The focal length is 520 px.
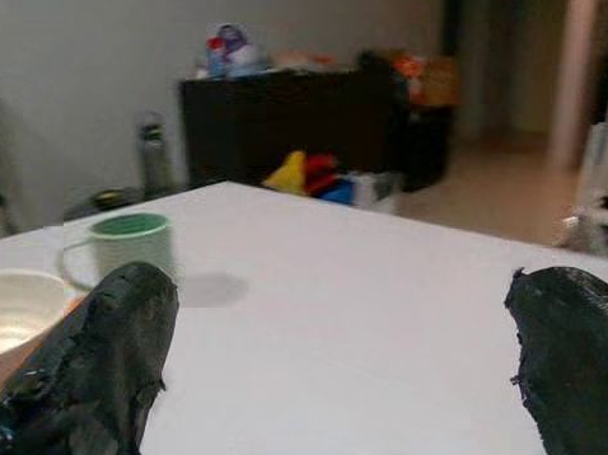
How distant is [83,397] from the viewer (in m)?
0.064

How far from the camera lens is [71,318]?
0.075 meters

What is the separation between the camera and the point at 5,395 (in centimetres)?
6.1

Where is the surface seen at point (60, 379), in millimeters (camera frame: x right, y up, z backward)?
(-30, -19, -63)

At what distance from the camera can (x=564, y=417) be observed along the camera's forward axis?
0.243 feet

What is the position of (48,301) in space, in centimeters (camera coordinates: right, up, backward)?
(-18.3, -5.4, -37.1)

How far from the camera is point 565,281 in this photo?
8.6cm

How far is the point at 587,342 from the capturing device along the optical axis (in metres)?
0.073

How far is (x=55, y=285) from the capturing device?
0.371 m

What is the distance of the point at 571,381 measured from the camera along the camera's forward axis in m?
0.072

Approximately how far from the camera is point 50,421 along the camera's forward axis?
60 mm
